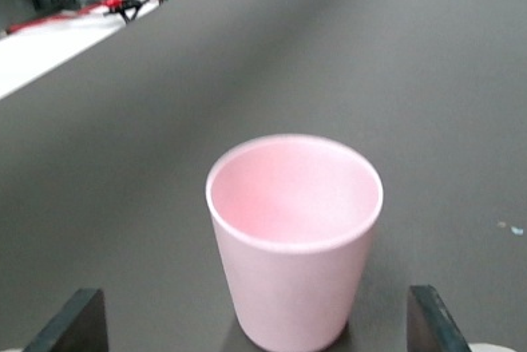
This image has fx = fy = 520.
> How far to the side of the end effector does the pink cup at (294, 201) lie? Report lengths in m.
right by 0.012 m
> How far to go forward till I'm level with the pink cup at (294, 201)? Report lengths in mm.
~98 mm
